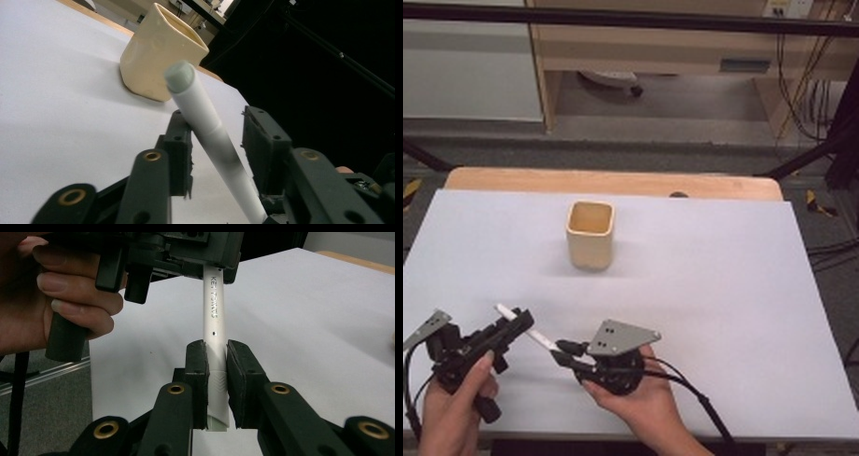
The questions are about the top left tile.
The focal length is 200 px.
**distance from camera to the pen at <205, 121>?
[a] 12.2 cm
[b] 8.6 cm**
b

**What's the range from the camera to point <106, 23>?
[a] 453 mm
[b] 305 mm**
a

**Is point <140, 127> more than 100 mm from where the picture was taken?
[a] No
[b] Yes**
b

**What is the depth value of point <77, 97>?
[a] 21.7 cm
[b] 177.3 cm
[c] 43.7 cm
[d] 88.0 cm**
a

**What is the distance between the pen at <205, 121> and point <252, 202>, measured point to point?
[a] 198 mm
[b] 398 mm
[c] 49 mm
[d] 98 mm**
c

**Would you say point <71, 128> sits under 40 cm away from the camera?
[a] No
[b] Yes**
b

